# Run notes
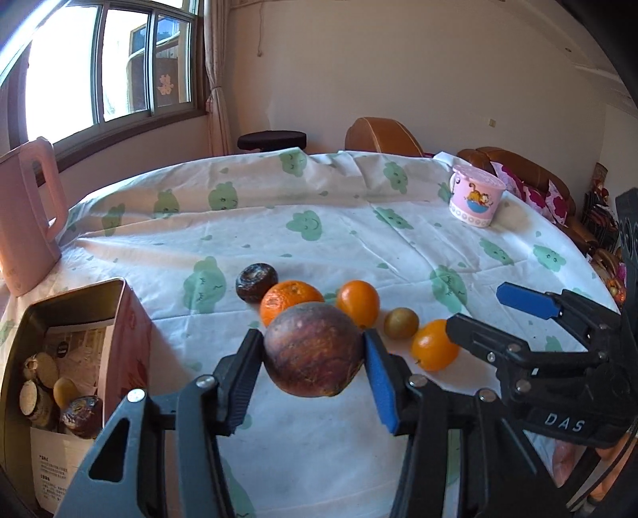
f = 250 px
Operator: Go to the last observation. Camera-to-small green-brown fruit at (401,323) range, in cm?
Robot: 16.8 centimeters.
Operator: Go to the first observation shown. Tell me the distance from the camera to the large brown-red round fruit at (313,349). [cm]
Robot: 9.6 centimeters.
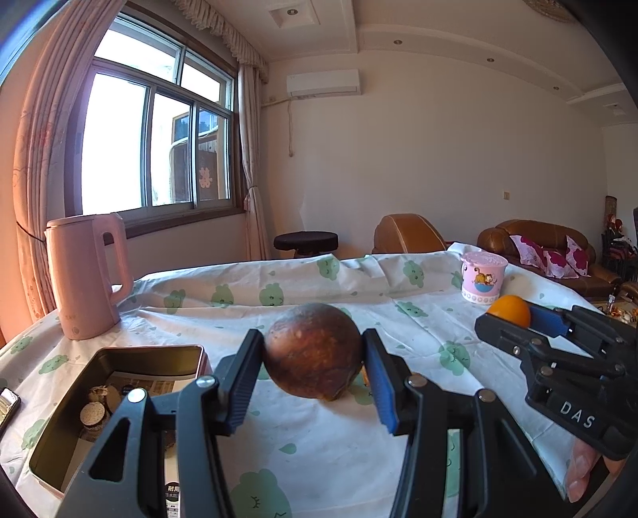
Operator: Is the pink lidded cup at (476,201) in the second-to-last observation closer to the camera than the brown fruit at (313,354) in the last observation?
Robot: No.
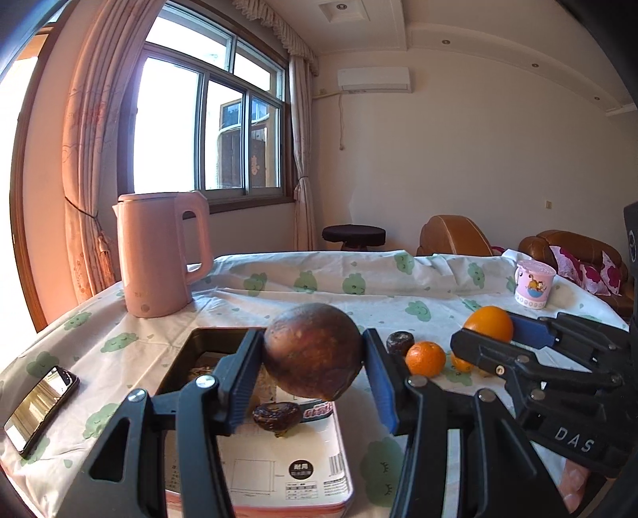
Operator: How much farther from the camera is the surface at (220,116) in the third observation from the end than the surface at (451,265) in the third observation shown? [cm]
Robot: 130.6 centimeters.
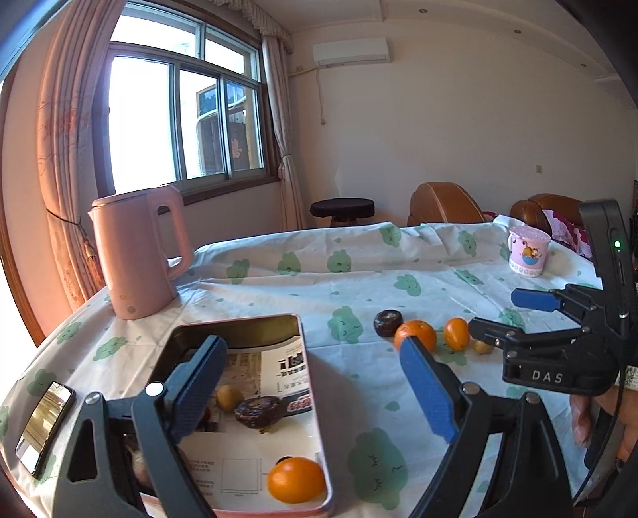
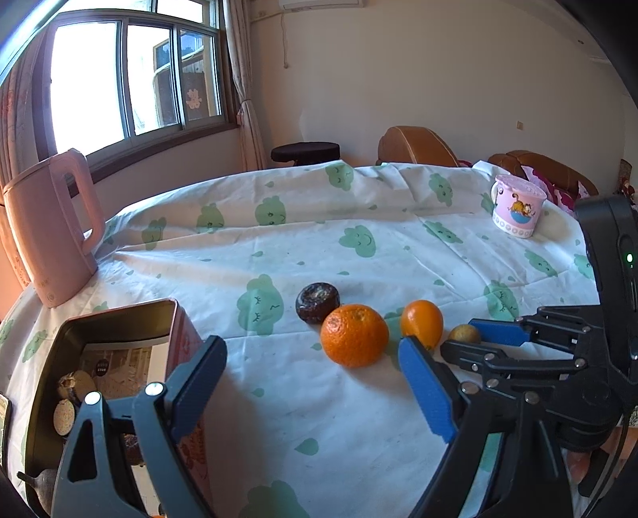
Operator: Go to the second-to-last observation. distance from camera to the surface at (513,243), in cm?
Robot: 38.0 centimeters.
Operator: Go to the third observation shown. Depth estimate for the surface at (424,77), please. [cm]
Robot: 180.2 centimeters.
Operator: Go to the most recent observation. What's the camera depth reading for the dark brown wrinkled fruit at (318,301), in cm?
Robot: 18.9 centimeters.
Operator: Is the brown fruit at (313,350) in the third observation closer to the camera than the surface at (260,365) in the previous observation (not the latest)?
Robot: Yes.
